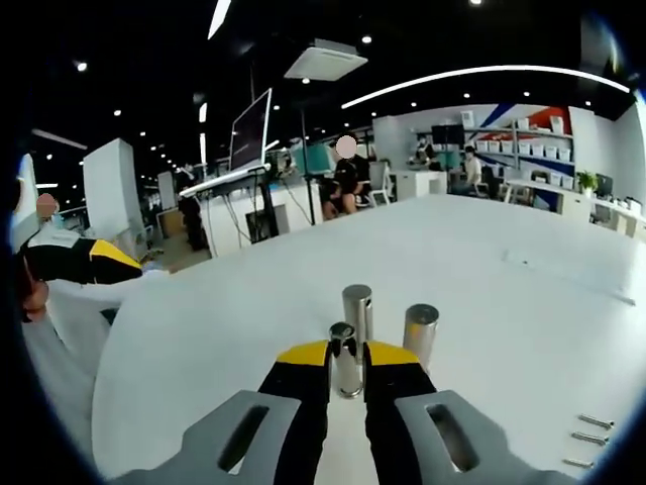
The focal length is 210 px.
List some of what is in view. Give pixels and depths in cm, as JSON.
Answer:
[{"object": "taller pin", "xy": [356, 303], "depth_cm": 13.0}]

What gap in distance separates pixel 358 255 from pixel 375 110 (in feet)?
18.86

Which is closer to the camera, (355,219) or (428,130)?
(355,219)

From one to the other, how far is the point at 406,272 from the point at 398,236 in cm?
14.6

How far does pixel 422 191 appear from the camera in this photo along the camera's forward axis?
10.473 ft

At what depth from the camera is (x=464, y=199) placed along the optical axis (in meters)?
0.75

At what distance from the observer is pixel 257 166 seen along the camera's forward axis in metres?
0.52

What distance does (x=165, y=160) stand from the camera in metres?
3.26

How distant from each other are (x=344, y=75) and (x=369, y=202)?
101.22 inches

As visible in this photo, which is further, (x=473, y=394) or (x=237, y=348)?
(x=237, y=348)

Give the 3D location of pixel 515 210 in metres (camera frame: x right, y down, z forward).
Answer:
(0.618, -0.123, 0.537)

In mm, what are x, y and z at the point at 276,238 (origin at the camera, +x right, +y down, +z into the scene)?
(-139, -17, 485)

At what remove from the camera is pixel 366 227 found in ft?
1.61

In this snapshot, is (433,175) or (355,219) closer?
(355,219)

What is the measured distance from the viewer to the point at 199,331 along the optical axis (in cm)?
19.1

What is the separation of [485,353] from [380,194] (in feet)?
7.65

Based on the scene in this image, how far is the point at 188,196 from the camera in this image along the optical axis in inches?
16.85

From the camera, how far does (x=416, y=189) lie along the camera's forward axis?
3.08 m
